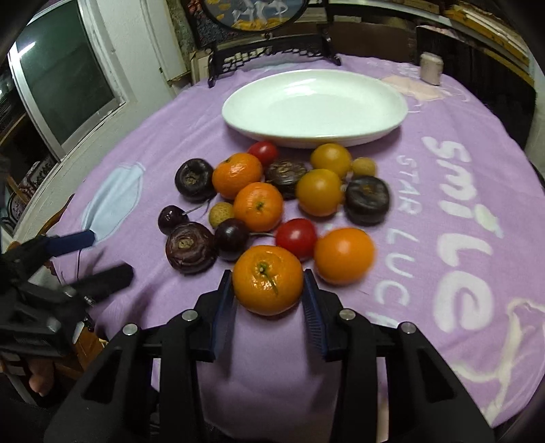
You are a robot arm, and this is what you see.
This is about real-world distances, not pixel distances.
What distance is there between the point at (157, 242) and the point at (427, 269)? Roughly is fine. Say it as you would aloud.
Nine inches.
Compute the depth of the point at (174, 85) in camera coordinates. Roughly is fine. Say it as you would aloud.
Forty-seven inches.
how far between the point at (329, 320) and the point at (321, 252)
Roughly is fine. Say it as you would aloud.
Two inches.
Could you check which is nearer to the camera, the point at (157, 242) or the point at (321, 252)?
The point at (321, 252).
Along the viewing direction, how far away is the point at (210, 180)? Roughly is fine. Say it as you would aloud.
Seven inches.
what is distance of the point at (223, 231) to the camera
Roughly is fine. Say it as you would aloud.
Six inches.
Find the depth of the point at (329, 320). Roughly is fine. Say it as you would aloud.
Three inches.
